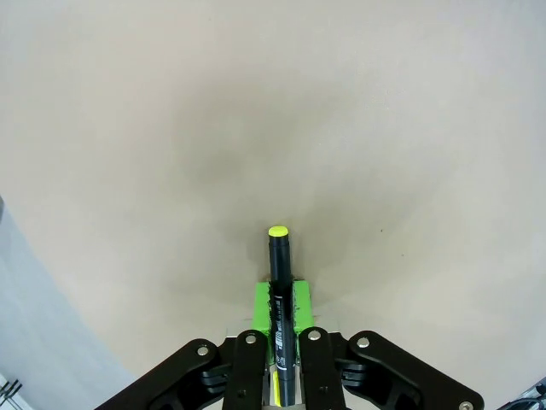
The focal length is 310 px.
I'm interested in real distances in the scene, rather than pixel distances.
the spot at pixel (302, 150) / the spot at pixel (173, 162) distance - 6.1 cm.
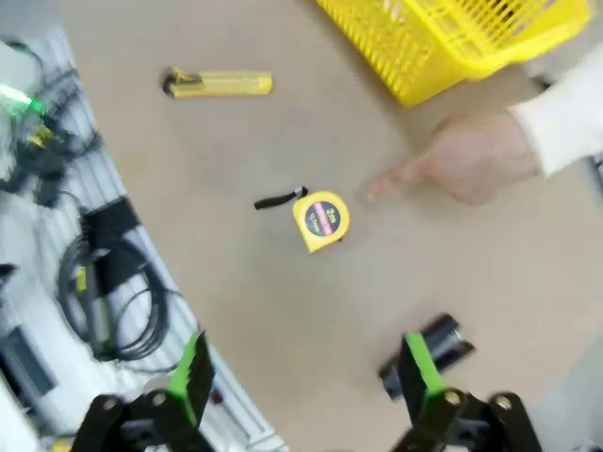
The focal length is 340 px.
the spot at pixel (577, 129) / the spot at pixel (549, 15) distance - 19.7 cm.
